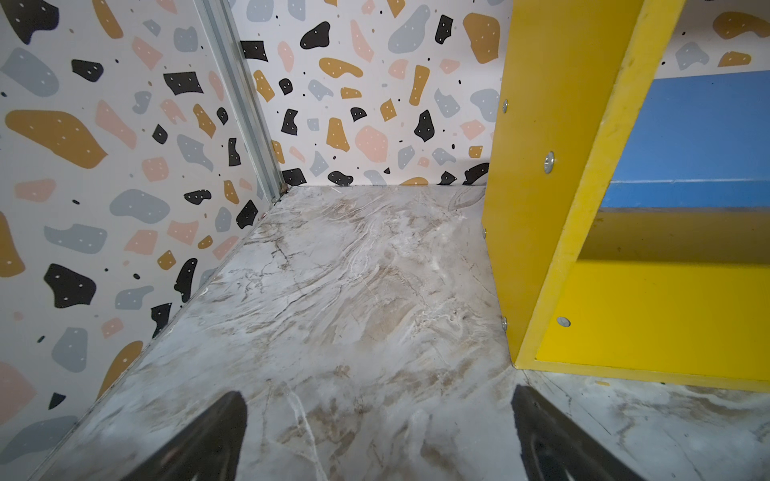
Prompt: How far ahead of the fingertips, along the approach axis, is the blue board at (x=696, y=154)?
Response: The blue board is 7.3 cm ahead.

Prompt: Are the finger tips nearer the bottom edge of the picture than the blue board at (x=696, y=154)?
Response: Yes.

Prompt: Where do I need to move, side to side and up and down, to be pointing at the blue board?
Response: Shift 15.3 cm to the right and 7.0 cm up.

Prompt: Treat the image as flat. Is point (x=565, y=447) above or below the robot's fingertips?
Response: In the image, point (x=565, y=447) is below the robot's fingertips.

